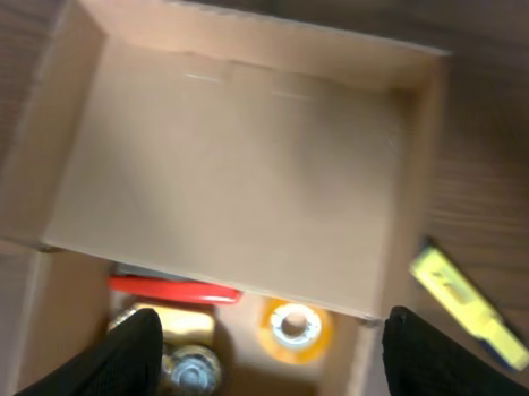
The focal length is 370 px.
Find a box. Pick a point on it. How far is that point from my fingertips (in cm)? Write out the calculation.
Where the fingertips would meet: at (267, 336), depth ≈ 9.5 cm
Box: at (220, 160), depth ≈ 20.8 cm
Forward = object depth - fingertip depth = 20.8 - 9.5 = 11.3 cm
Right of the fingertips ≈ -2.7 cm
Down from the fingertips ≈ -5.9 cm
Total distance = sqrt(forward^2 + right^2 + down^2) = sqrt(11.3^2 + (-2.7)^2 + (-5.9)^2) = 13.0 cm
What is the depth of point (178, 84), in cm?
21.6
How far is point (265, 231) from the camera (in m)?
0.201
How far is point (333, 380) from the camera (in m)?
0.243
